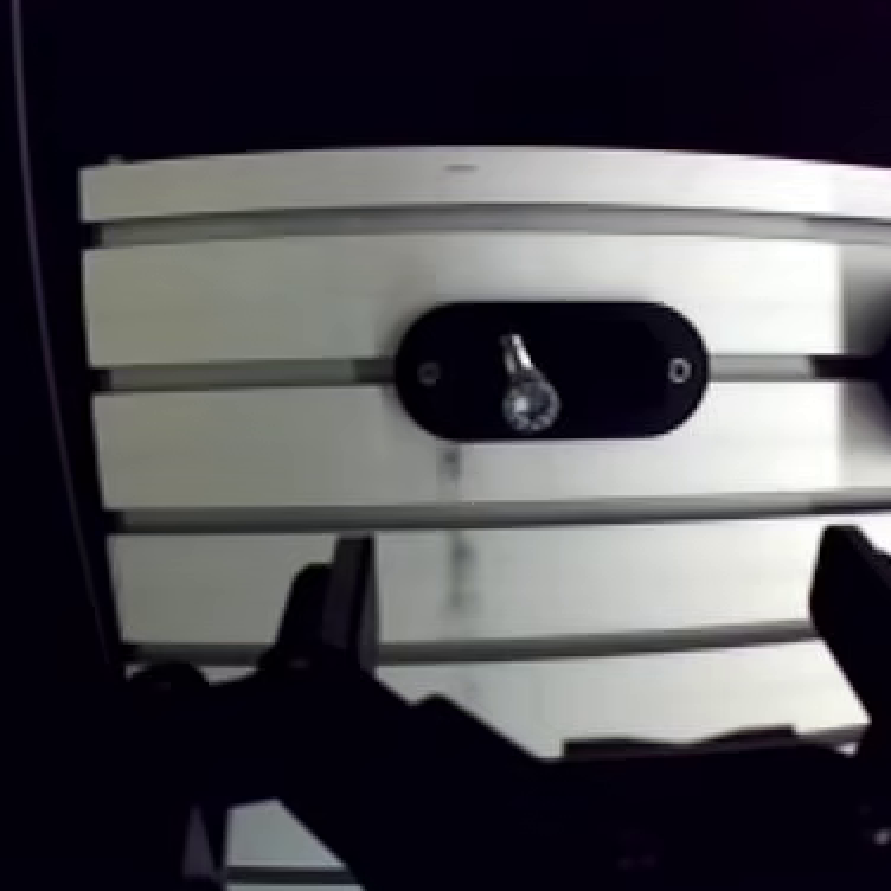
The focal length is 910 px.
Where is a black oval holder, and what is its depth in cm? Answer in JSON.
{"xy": [614, 351], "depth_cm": 29.1}
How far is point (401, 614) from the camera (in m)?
0.317
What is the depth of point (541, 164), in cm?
29.0
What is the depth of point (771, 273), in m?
0.299
